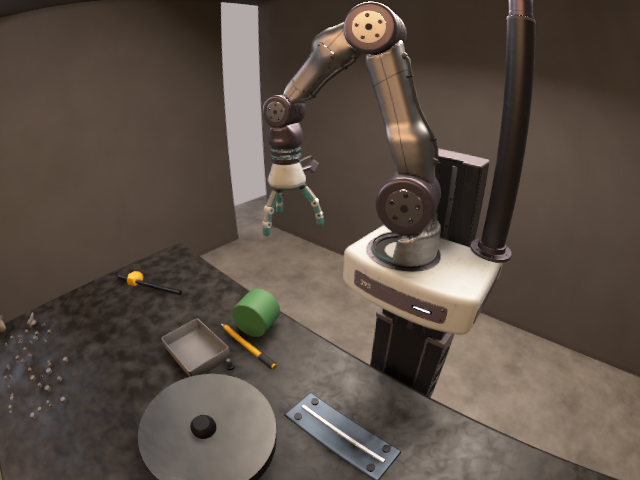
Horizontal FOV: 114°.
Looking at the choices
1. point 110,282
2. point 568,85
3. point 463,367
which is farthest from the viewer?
point 463,367

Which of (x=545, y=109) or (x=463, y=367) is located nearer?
(x=545, y=109)

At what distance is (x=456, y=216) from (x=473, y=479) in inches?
21.88

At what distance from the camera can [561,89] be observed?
129.0cm

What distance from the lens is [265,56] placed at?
2664 millimetres

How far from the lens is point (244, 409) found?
61.8 cm

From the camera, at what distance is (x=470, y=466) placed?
1.658ft

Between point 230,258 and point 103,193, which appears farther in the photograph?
point 230,258

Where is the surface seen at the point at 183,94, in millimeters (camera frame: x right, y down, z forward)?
(-1122, -1196, 2298)

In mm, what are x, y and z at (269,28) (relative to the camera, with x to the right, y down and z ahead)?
(-465, -1948, 2498)

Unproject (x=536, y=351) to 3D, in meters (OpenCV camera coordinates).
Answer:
(1.471, 0.757, 1.751)

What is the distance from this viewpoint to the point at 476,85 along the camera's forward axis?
162.9cm

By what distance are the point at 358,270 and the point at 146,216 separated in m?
2.38

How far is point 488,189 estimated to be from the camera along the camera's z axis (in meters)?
1.83

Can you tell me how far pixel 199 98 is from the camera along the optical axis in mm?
2421

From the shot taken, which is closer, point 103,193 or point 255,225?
point 103,193

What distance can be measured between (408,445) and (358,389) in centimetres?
19.2

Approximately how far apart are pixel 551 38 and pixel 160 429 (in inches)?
91.04

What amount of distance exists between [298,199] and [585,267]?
97.86 inches

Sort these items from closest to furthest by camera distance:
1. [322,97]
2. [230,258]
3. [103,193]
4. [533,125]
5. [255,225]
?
1. [533,125]
2. [103,193]
3. [322,97]
4. [230,258]
5. [255,225]

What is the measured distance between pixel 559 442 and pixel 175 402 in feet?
6.02

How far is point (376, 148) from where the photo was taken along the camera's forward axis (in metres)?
2.29

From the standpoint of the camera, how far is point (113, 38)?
167.7 centimetres
